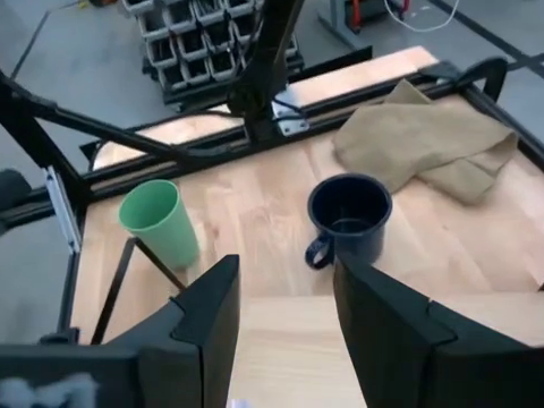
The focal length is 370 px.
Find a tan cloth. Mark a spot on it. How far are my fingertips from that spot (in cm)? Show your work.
Where the fingertips would meet: at (286, 269), depth ≈ 10.9 cm
Tan cloth: at (406, 137), depth ≈ 57.6 cm
Forward = object depth - fingertip depth = 57.6 - 10.9 = 46.7 cm
Right of the fingertips ≈ 23.4 cm
Down from the fingertips ≈ -12.7 cm
Total distance = √(forward² + right² + down²) = √(46.7² + 23.4² + (-12.7)²) = 53.8 cm
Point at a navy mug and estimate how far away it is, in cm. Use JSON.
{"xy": [351, 202], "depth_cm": 50.0}
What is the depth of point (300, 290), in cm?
48.8
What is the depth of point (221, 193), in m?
0.639
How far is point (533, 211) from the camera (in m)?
0.485
